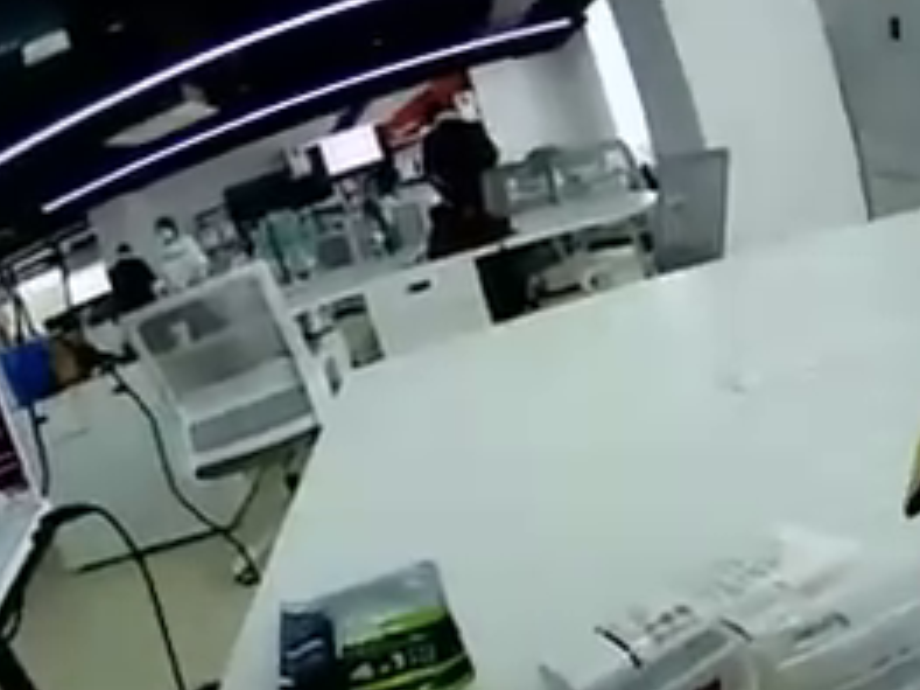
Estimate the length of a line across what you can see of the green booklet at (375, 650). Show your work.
Actual size ≈ 11.5 cm
Edges: (283, 680), (456, 624)
Size in the image = √((456 − 283)² + (680 − 624)²) = 182 px
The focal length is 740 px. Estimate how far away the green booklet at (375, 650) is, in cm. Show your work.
Depth = focal length × actual size / size in the image = 740 × 11.5 / 182 = 46.8 cm
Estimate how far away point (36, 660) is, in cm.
232.2
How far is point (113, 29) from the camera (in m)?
3.835
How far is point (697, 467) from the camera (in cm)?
53.2
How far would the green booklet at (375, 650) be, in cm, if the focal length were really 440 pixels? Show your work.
Depth = focal length × actual size / size in the image = 440 × 11.5 / 182 = 27.8 cm
